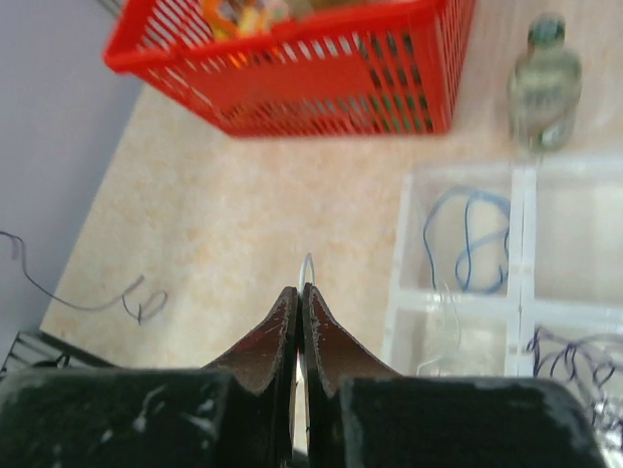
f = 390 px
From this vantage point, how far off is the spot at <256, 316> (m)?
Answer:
0.557 metres
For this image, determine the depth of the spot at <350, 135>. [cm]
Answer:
58.3 centimetres
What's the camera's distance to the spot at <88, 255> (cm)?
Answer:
78.4 centimetres
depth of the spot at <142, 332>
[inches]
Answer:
25.4 inches
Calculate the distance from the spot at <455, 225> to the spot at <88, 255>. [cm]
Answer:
69.8 centimetres
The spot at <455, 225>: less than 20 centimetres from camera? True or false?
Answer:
false
